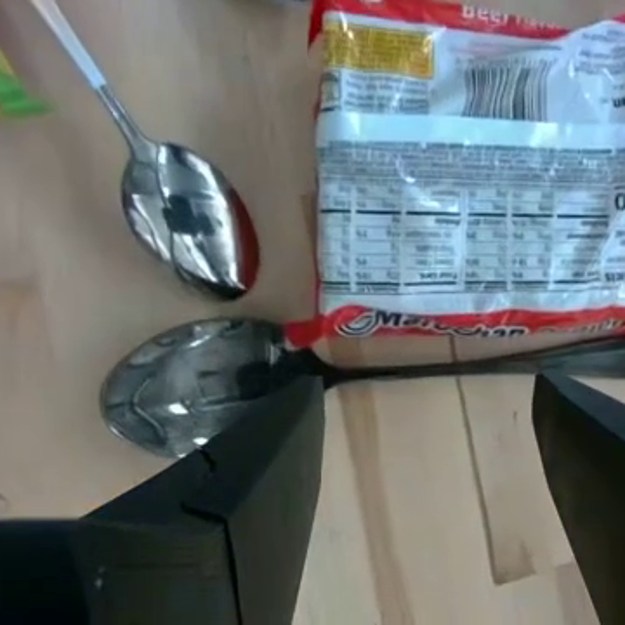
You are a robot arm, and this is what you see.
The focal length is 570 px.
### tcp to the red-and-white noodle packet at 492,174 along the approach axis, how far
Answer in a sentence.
The approach depth from the fingertips to the red-and-white noodle packet at 492,174 is about 3.4 in.

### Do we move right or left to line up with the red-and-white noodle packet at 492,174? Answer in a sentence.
To bring the tool in line with the red-and-white noodle packet at 492,174, nudge it right.

